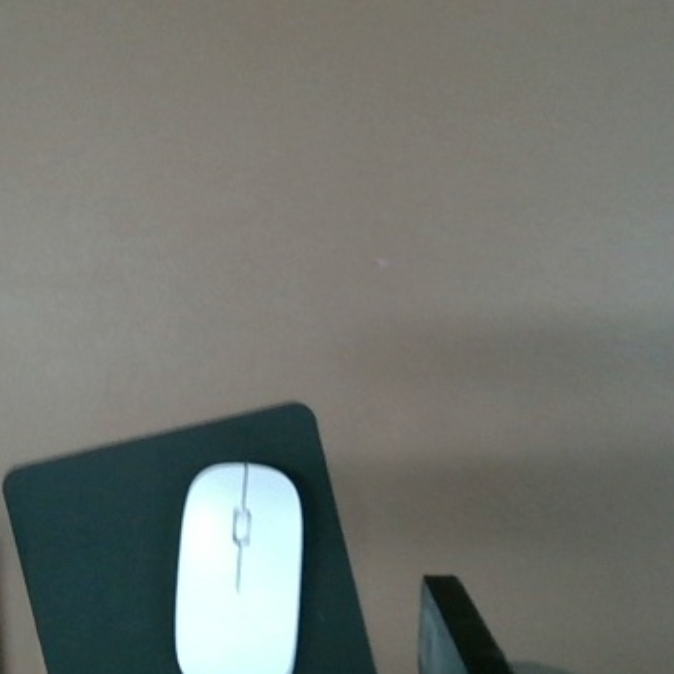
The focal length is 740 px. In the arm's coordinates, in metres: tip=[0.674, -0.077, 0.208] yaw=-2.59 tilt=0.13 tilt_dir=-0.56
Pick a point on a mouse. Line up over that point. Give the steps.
Mouse: at (239, 535)
Spot straight below the gripper: (252, 475)
Gap right in the image: about -0.006 m
Gap up in the image: about -0.028 m
Image right, in the arm's axes = (cos(yaw), sin(yaw)) = (cos(-2.59), sin(-2.59)) = (-0.852, -0.524)
Image up, in the arm's axes = (-sin(yaw), cos(yaw)) = (0.524, -0.852)
Move = gap right * image right + gap up * image up = -0.006 * (-0.852, -0.524) + (-0.028) * (0.524, -0.852) = (-0.010, 0.027) m
Target = tip + move = (0.674, -0.077) + (-0.010, 0.027) = (0.664, -0.050) m
Length of the move = sqrt((-0.010)^2 + 0.027^2) = 0.029 m
Lined up already (within 0.02 m)? 0.029 >= 0.02, so no
